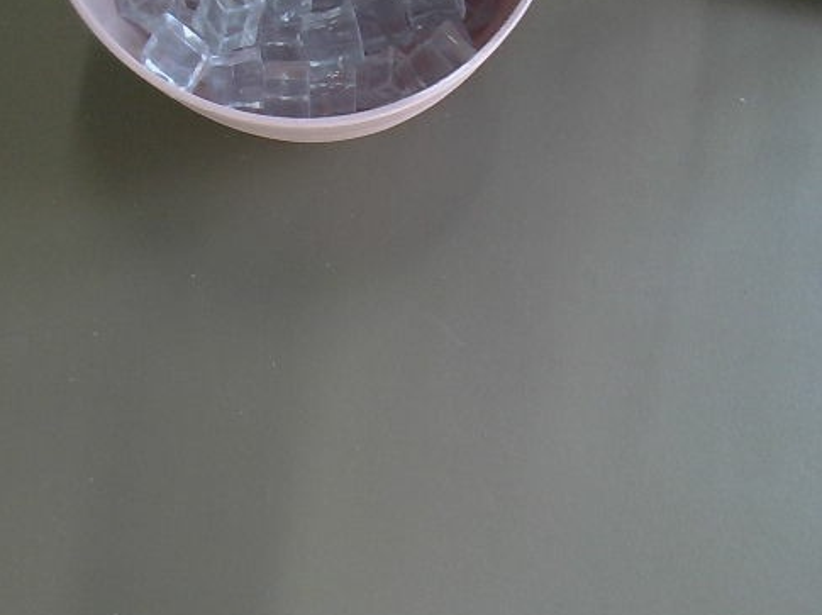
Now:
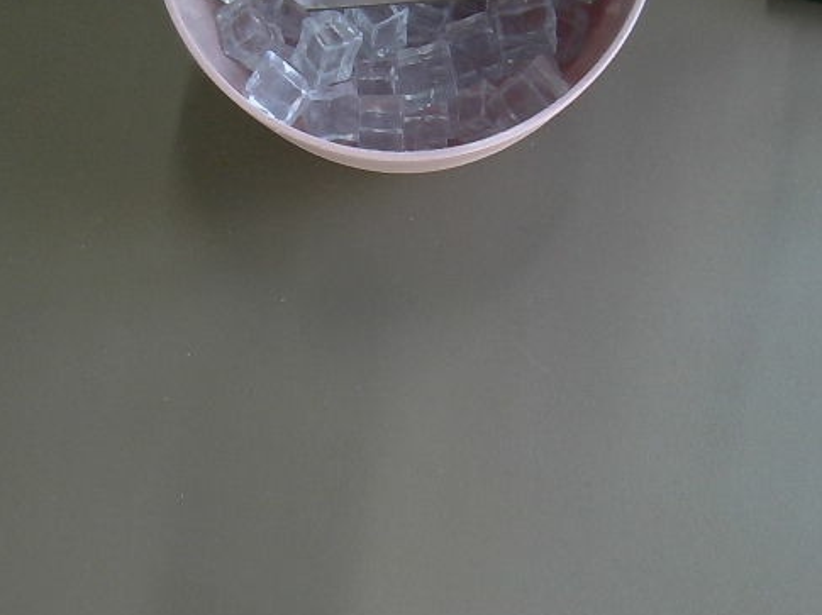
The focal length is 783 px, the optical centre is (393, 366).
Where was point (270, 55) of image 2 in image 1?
[167, 17]
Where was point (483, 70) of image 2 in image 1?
[392, 36]
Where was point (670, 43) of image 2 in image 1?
[584, 12]
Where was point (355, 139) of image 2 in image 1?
[260, 107]
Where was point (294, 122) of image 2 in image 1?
[195, 89]
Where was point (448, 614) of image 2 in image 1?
[367, 592]
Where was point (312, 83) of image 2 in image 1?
[214, 48]
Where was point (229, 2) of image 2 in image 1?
out of view
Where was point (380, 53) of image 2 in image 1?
[285, 17]
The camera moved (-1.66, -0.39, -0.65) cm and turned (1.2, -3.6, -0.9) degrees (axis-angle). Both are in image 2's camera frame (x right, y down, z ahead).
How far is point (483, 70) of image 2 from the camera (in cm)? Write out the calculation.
In image 1: (392, 36)
Lens distortion: small
Corrected for the turn = (392, 36) rotated by (-1.2, 3.6, 0.9) degrees = (446, 55)
Disparity in x = 446 − 483 = -37 px
Pixels from centre = 446 − 393 = 53 px
Depth = (focal length × move right − pixels from centre × move ahead) / disparity = (783 × (-1.66) − 53 × (-0.65)) / (-37) = (-1299.78 − (-34.45)) / (-37) = -1265.33 / (-37) = 34.2 cm
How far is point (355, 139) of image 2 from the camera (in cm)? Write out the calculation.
In image 1: (260, 107)
Lens distortion: small
Corrected for the turn = (260, 107) rotated by (-1.2, 3.6, 0.9) degrees = (315, 126)
Disparity in x = 315 − 355 = -40 px
Pixels from centre = 315 − 393 = -78 px
Depth = (focal length × move right − pixels from centre × move ahead) / disparity = (783 × (-1.66) − (-78) × (-0.65)) / (-40) = (-1299.78 − 50.7) / (-40) = -1350.48 / (-40) = 33.8 cm
